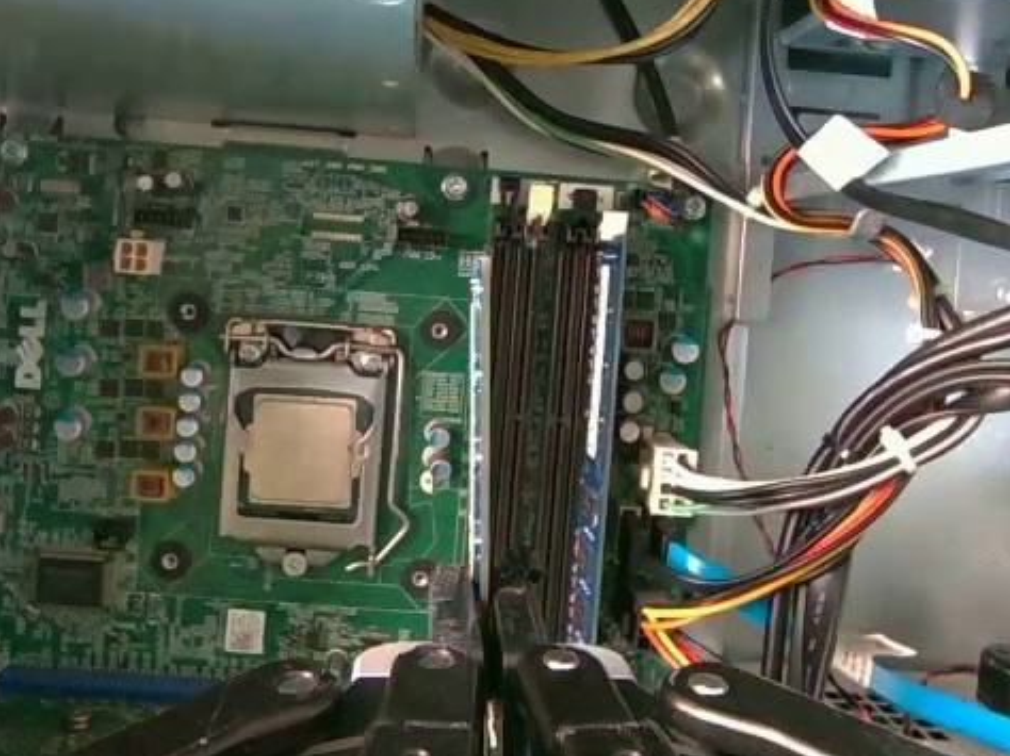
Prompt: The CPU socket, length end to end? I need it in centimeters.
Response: 7.2 cm

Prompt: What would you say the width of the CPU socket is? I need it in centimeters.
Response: 4.8 cm

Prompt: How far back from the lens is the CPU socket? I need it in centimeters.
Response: 25.0 cm

